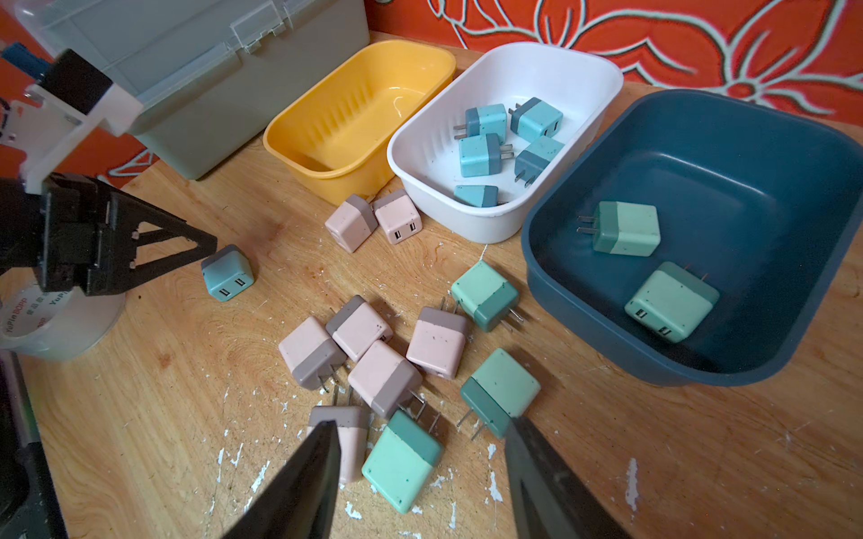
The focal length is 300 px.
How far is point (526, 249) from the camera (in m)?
0.226
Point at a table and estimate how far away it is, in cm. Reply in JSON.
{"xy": [163, 396], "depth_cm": 29.2}
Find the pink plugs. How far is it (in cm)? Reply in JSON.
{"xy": [383, 373], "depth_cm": 23.6}
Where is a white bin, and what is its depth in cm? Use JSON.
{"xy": [466, 227], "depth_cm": 28.7}
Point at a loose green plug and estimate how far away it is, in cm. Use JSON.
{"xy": [403, 462], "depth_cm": 20.5}
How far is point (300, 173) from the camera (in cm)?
33.2
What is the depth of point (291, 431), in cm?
25.5
